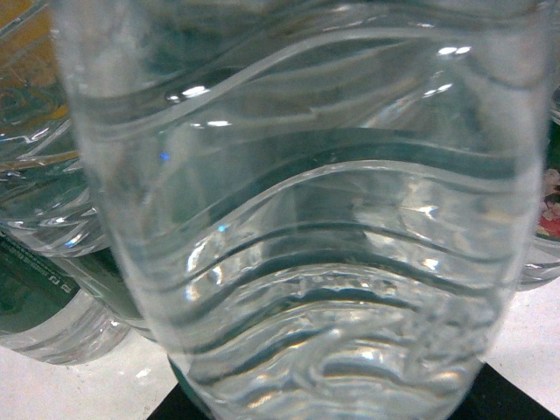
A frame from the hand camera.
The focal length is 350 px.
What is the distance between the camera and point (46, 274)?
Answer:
14.1cm
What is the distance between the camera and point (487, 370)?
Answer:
7.2cm
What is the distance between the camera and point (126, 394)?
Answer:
20.5cm
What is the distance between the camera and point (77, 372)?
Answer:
21.9cm
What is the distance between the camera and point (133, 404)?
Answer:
20.2cm
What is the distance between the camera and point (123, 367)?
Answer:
21.8cm
